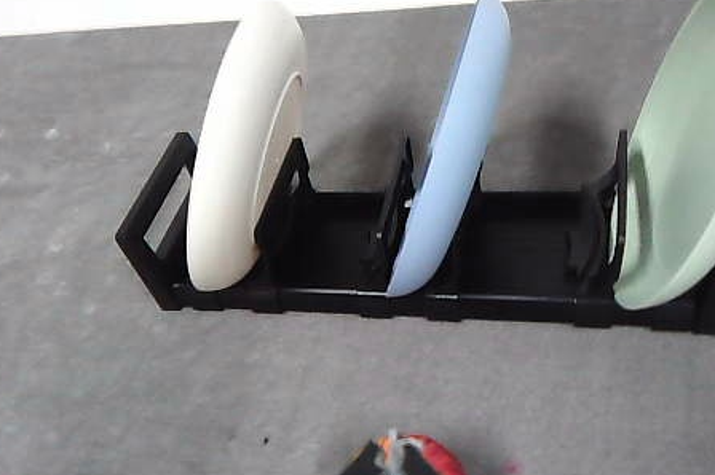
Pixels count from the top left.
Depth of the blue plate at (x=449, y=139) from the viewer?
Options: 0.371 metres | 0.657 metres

0.371 metres

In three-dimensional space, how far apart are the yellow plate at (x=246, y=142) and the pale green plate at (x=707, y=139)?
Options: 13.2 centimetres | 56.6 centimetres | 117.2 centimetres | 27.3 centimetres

27.3 centimetres

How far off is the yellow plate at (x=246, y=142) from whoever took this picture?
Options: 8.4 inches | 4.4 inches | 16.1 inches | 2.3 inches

16.1 inches

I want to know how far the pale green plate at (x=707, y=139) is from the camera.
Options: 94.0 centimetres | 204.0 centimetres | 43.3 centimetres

43.3 centimetres

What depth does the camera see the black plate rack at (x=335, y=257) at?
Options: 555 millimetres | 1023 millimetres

555 millimetres

